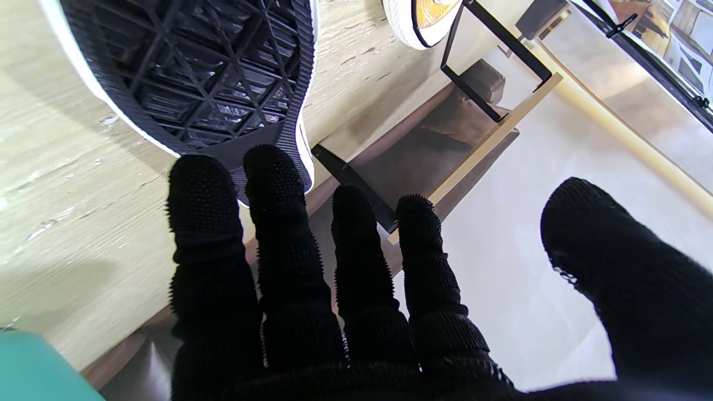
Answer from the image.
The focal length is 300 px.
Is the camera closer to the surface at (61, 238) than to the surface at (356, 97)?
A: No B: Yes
B
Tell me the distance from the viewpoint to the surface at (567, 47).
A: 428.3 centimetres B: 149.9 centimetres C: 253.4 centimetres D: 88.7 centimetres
D
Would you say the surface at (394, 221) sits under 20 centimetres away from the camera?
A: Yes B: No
B
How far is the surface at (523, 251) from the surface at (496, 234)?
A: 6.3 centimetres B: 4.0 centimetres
A
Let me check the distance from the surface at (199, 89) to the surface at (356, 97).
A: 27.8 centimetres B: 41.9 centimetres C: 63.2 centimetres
A
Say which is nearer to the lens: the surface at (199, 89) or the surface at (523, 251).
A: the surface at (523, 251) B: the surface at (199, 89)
B
